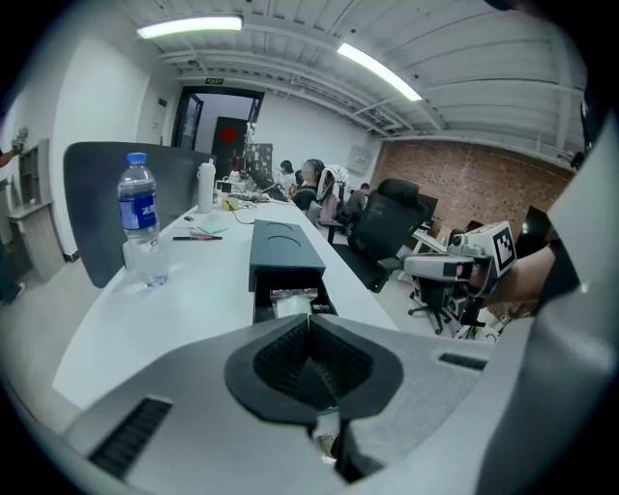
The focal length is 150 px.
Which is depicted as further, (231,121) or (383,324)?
(231,121)

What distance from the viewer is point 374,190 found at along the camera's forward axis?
3.865 ft

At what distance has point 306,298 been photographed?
10.53 inches

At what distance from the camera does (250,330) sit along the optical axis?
0.259 feet

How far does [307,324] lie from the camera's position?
0.334 ft

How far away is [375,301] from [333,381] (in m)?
0.31

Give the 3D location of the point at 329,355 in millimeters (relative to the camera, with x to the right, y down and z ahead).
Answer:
(13, 69, 79)

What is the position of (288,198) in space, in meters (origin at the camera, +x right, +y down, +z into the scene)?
(-0.173, -0.415, 1.206)

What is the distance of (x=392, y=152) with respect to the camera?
3.45 m

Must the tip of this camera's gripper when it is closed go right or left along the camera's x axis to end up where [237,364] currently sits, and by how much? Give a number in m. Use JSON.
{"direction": "left", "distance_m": 0.036}

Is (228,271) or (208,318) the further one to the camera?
(228,271)

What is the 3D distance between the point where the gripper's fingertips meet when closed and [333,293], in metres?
0.23

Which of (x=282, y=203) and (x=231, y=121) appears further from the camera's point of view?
(x=231, y=121)

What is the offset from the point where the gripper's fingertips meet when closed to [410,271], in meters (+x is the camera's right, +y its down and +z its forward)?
(0.137, -0.019, 0.071)

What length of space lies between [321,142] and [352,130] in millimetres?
1032

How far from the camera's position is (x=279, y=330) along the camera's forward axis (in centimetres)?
8.3

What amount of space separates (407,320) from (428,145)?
3.80 metres

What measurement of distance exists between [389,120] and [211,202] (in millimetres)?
4309

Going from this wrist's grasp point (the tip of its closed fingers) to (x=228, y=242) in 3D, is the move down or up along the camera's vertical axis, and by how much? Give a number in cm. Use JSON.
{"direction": "up", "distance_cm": 6.8}

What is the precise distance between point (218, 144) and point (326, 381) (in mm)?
4476

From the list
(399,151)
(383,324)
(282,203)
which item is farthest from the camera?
(399,151)

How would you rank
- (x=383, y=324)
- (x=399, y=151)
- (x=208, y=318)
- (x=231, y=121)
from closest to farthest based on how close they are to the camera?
(x=208, y=318) < (x=383, y=324) < (x=231, y=121) < (x=399, y=151)

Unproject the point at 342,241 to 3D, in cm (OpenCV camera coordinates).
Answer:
(70.2, -11.8, 296.1)

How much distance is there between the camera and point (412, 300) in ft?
5.61

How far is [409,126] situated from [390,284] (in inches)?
140.47

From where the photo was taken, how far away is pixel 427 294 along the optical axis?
0.19 metres

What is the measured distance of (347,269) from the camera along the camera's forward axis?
44.4cm
